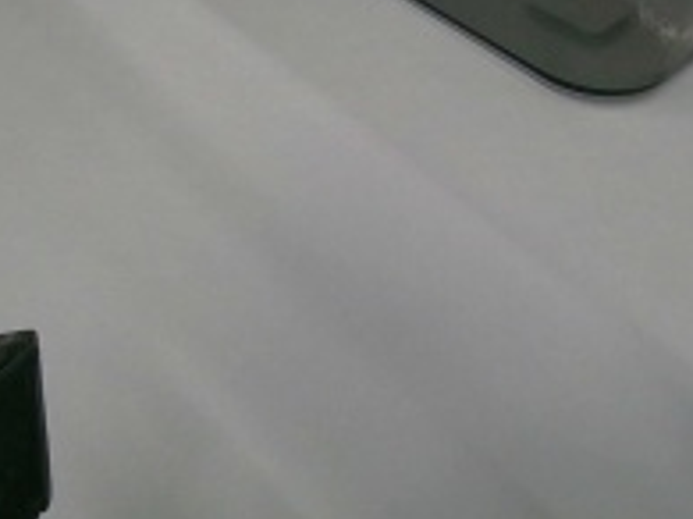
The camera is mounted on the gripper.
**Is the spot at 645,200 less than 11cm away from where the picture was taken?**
no

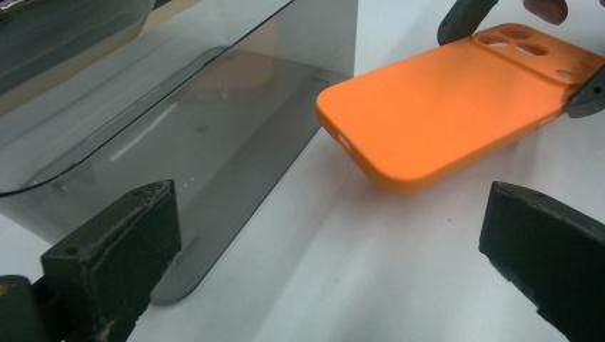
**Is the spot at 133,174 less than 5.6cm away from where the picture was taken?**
no

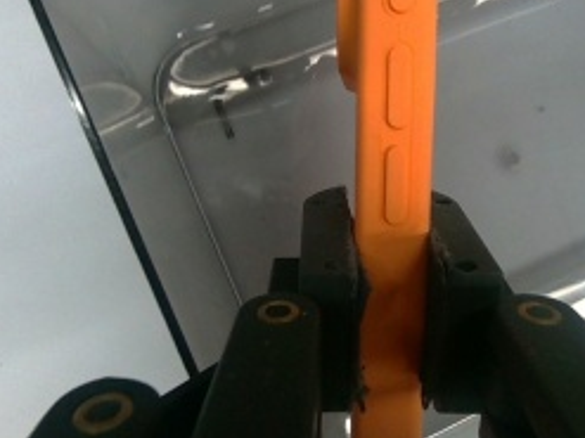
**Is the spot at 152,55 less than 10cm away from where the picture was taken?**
no

